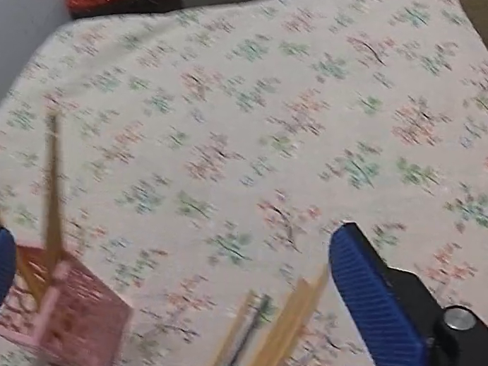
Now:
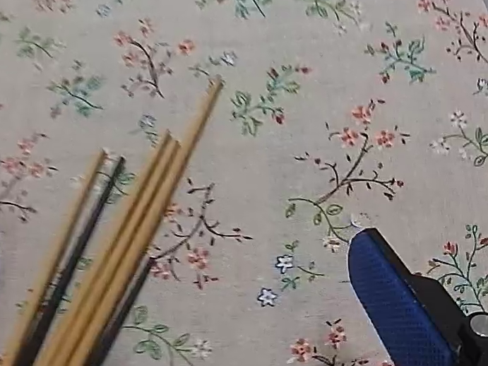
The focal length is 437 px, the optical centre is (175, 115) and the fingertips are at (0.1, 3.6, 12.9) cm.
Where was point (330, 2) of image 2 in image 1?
[420, 171]
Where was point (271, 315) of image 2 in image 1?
out of view
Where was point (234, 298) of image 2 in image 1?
out of view
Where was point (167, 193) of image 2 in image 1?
[301, 320]
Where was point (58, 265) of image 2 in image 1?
out of view
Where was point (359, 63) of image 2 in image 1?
[441, 217]
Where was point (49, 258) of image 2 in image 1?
out of view
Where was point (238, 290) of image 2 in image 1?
out of view
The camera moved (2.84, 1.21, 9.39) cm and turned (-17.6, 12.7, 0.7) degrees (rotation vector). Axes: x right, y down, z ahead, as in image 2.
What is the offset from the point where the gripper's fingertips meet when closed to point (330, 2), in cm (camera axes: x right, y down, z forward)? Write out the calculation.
Same point in image 1: (420, 171)
Lens distortion: too large to triangulate
Depth: about 26.1 cm
Right of the camera: about 10.0 cm
Down from the camera: about -7.2 cm
From the fingertips = (right, down, depth) - fingertips = (10.0, -7.2, 26.1) - (0.1, 3.6, 12.9) = (9.9, -10.8, 13.2) cm
Between the fingers? no
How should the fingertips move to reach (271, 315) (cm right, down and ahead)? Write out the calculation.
Same point in image 1: out of view, so can't triangulate
Depth: about 18.7 cm
Right of the camera: about 4.5 cm
Down from the camera: about 9.4 cm
From the fingertips = (right, down, depth) - fingertips = (4.5, 9.4, 18.7) - (0.1, 3.6, 12.9) = (4.4, 5.8, 5.8) cm
Between the fingers? no
